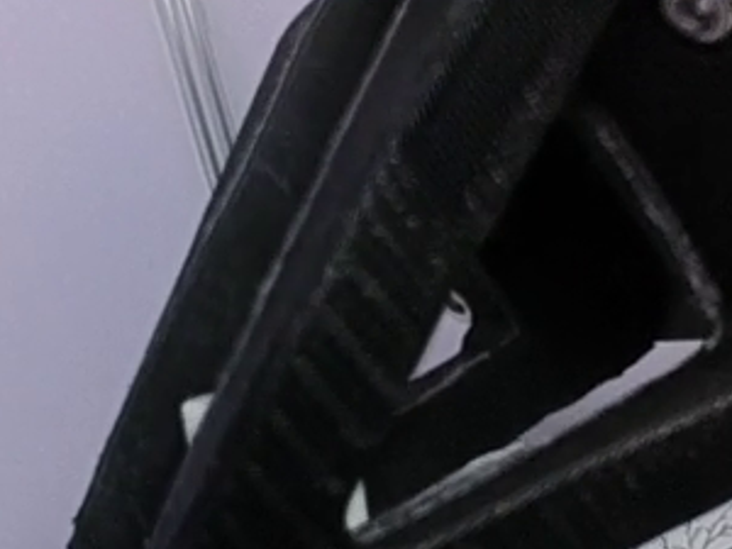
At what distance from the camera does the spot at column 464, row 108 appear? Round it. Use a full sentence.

The distance from the camera to the spot at column 464, row 108 comes out to 0.06 m.

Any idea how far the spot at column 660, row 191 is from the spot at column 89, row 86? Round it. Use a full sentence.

A string stretched from the spot at column 660, row 191 to the spot at column 89, row 86 would measure 0.72 m.

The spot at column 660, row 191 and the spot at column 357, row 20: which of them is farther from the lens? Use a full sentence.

Comparing how far the spot at column 660, row 191 and the spot at column 357, row 20 are from the camera, the farther is the spot at column 357, row 20.

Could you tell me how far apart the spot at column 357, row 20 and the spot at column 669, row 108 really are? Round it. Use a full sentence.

In the real scene, the spot at column 357, row 20 and the spot at column 669, row 108 are separated by 0.04 m, point to point.

